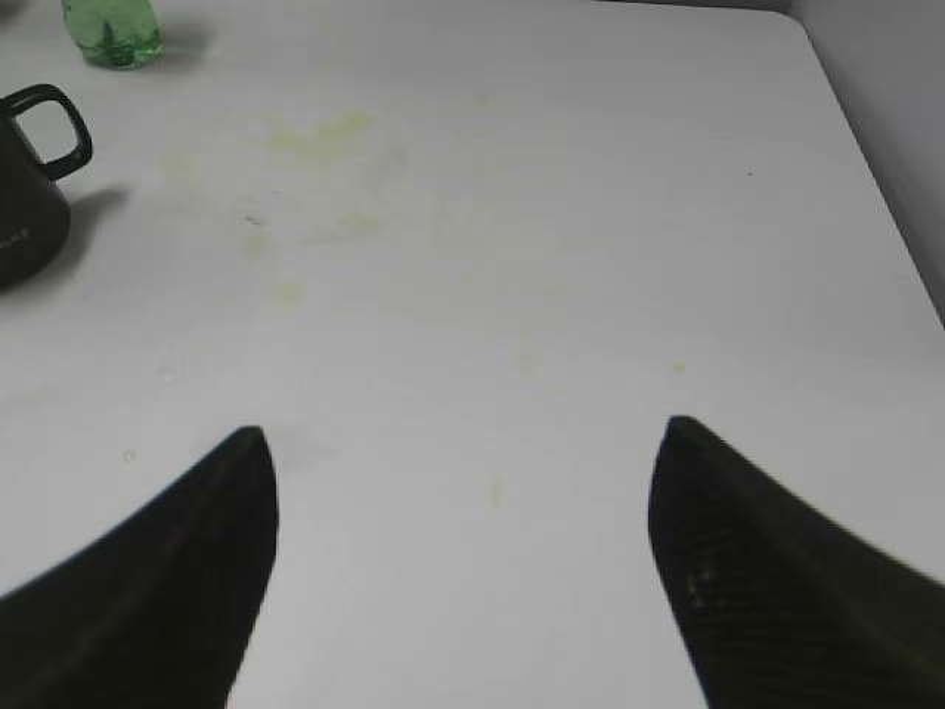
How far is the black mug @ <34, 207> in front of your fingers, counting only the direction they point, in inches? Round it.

11

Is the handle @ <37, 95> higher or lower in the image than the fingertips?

higher

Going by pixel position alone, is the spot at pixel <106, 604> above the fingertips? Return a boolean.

false

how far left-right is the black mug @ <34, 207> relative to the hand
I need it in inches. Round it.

left 9

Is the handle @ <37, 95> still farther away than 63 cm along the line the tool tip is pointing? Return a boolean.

false

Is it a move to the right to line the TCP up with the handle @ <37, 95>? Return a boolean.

false

